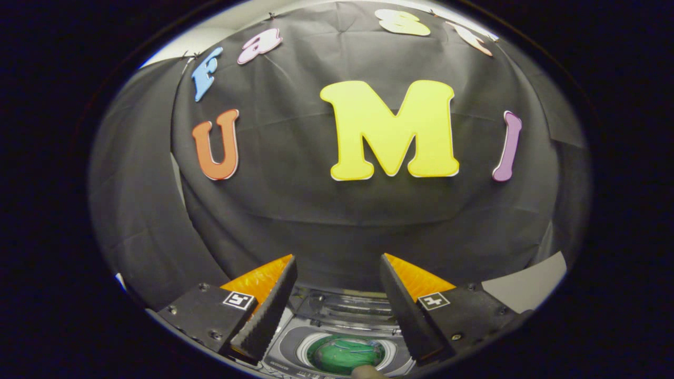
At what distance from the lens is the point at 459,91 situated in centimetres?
30.2

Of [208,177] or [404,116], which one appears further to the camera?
[208,177]

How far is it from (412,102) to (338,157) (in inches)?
10.42

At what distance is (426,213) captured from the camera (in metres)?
0.46

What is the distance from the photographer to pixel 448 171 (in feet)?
1.31

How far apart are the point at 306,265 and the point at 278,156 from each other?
0.48 metres

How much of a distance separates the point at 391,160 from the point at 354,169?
10.4cm

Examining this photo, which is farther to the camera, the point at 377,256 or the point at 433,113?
the point at 377,256

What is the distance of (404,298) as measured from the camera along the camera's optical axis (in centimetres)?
7.7

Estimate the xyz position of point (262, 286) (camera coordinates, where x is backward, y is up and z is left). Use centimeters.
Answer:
(-8.5, -7.2, 5.2)

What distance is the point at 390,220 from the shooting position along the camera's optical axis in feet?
1.62

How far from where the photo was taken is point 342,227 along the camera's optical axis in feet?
1.75

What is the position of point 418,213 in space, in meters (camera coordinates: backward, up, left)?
(-0.469, -0.075, -0.229)

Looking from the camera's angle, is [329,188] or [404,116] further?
[329,188]

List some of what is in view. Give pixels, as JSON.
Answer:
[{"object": "bench", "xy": [526, 284]}, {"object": "small grey top-loading washing machine", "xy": [287, 350]}]

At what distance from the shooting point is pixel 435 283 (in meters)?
0.09

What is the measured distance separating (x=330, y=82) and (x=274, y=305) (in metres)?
0.52

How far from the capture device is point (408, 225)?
0.49 meters
